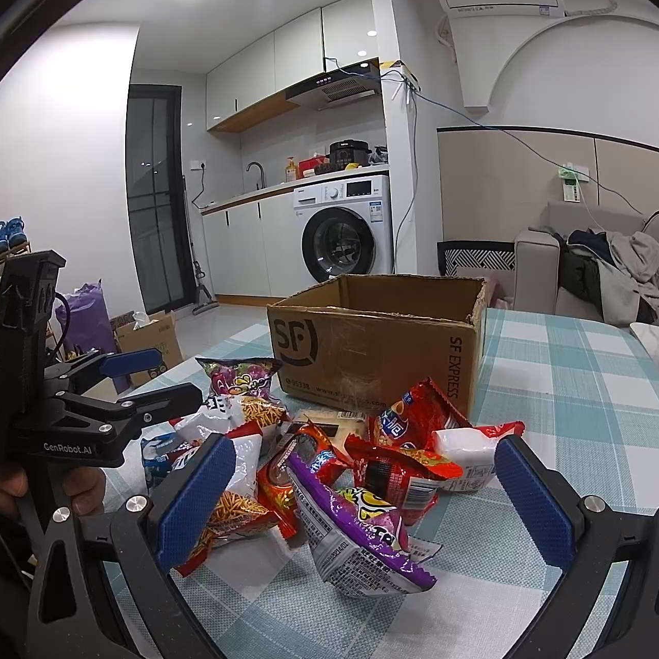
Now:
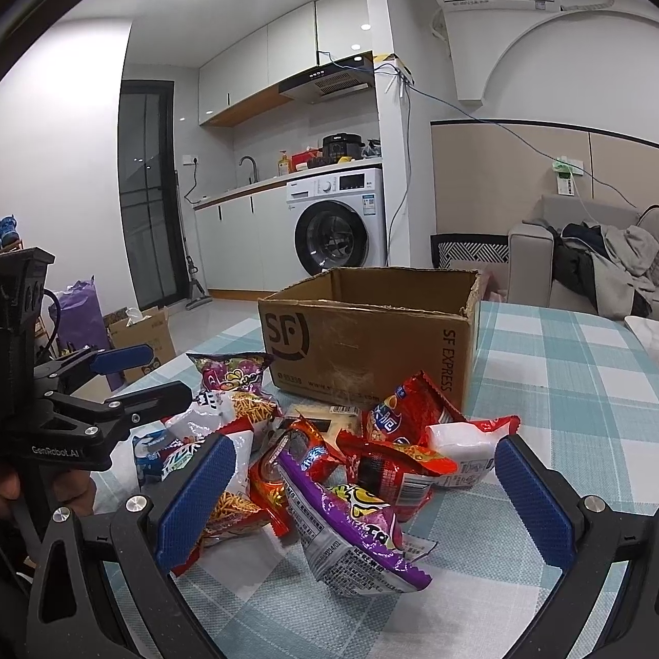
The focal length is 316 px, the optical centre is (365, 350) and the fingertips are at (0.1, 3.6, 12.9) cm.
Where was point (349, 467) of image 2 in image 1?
[357, 471]
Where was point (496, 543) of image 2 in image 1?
[500, 547]
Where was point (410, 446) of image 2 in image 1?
[417, 450]
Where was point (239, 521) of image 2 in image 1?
[247, 522]
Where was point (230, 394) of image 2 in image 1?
[239, 398]
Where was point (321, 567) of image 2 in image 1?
[328, 568]
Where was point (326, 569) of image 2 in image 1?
[333, 570]
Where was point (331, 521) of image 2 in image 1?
[339, 522]
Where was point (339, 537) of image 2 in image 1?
[346, 538]
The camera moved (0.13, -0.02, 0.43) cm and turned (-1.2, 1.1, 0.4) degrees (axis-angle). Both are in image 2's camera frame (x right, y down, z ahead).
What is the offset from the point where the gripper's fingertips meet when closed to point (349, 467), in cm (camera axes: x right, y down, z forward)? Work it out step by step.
Match in image 1: (357, 471)
Lens distortion: small
Without the rotation = (357, 471) rotated by (1.2, -1.1, -0.4) degrees = (352, 464)
Shift in x = 352 - 349 = 3 px, too small to triangulate
Depth by eye ≈ 16.1 cm
Right of the camera ≈ -0.8 cm
Down from the camera ≈ 6.3 cm
Offset = (right, down, depth) - fingertips = (-0.8, 6.3, 16.1) - (0.1, 3.6, 12.9) = (-0.9, 2.7, 3.2) cm
Is that point where the fingertips would close? no
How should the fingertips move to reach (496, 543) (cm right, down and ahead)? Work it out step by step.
Match in image 1: (500, 547)
Lens distortion: too large to triangulate
Depth by eye ≈ 15.5 cm
Right of the camera ≈ 8.1 cm
Down from the camera ≈ 11.9 cm
Offset = (right, down, depth) - fingertips = (8.1, 11.9, 15.5) - (0.1, 3.6, 12.9) = (8.0, 8.3, 2.6) cm
Is that point where the fingertips would close? no
